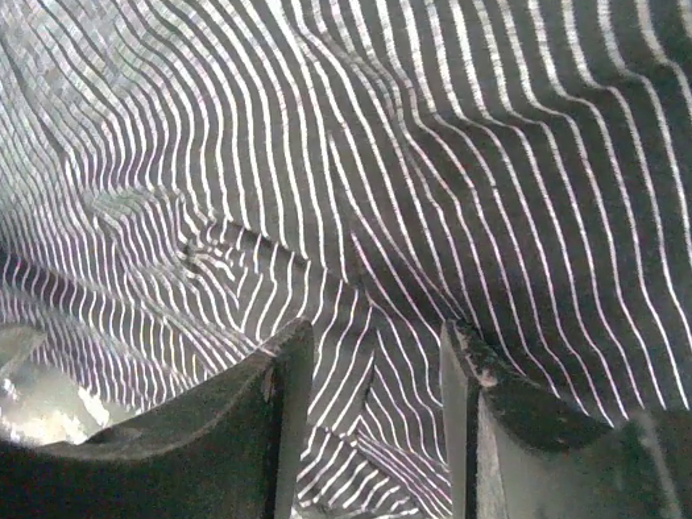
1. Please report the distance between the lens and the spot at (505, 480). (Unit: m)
0.064 m.
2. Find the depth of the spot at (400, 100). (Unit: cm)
12.3 cm.
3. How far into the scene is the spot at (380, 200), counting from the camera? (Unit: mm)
139 mm.
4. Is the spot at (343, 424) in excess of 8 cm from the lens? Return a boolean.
True
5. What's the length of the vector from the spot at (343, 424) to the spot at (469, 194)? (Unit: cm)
10.2 cm.
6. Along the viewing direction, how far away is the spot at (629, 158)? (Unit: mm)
106 mm.
